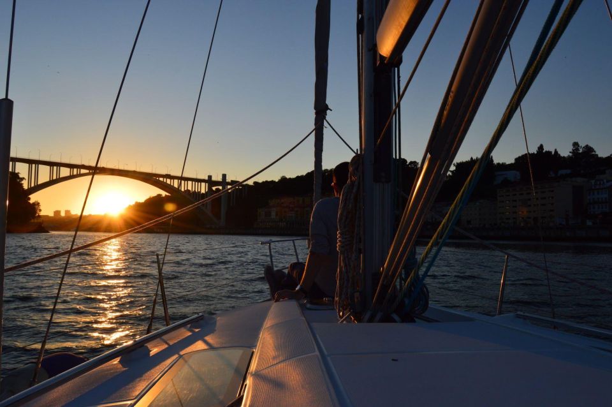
I need the actual distance from the rope @ column 157, row 219 to the coiled rope @ column 350, row 244, not the on-screen one. Use meters. Number only.
=> 1.38
From the camera's viewpoint, is the rope @ column 157, row 219 closer in than the coiled rope @ column 350, row 244?
=> Nope.
What's the depth to the seated person (meters)? Number only.
=> 3.18
how far between pixel column 354, row 237 and the seated person @ column 317, row 254
Use meters. Number only.
=> 0.36
